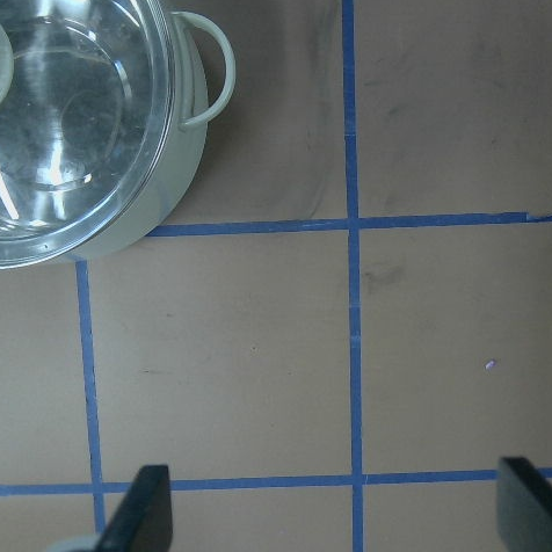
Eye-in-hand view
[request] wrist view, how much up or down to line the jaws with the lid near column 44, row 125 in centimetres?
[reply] Up: 13.7 cm
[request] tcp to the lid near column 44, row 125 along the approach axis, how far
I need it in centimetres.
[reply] 20.2 cm
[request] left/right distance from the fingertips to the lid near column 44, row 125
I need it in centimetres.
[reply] Left: 17.2 cm
